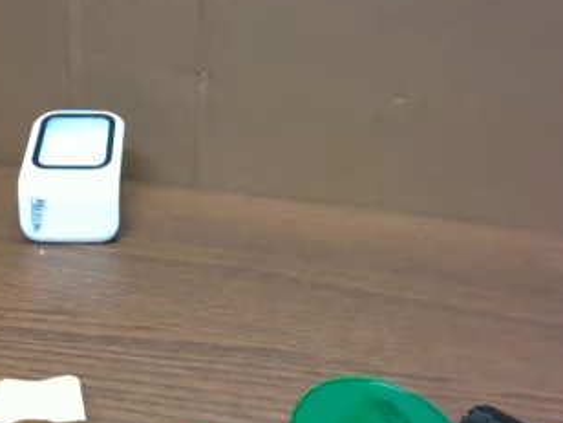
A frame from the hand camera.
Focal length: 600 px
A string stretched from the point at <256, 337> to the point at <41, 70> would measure 16.0 inches.
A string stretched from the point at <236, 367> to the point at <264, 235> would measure 7.6 inches.
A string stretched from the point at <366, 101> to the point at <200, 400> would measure 13.8 inches.
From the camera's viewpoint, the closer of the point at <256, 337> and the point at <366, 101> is the point at <256, 337>.
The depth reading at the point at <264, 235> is 22.2 inches.
